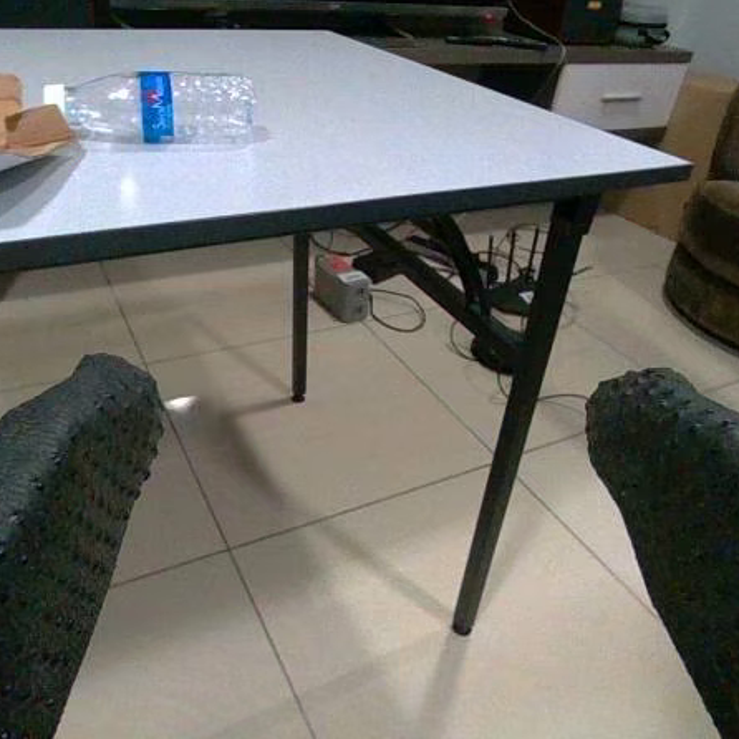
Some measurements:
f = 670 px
Query: Please tell me how long the plastic bottle is. Tell me briefly.
Result: Somewhere around 14.3 centimetres.
Query: How wide should I open the fingers to get around the plastic bottle? Tell me briefly.
Result: 5.0 centimetres wide.
Query: If I drew a straight line from the plastic bottle to the table leg, how long would it be? Answer in a sentence.
Result: It comes to 48.2 centimetres.
Query: how far away is the table leg from the camera in this shot
Answer in a sentence.
Result: Its depth is about 73.8 centimetres.
